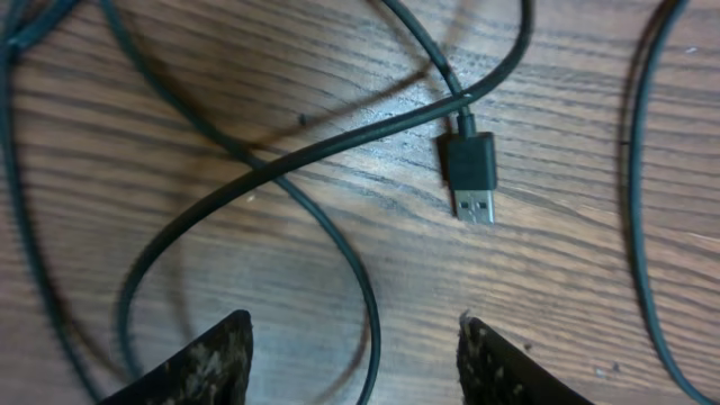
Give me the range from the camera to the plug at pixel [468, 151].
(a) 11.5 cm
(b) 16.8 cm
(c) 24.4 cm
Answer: a
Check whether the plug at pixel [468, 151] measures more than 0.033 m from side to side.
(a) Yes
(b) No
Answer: b
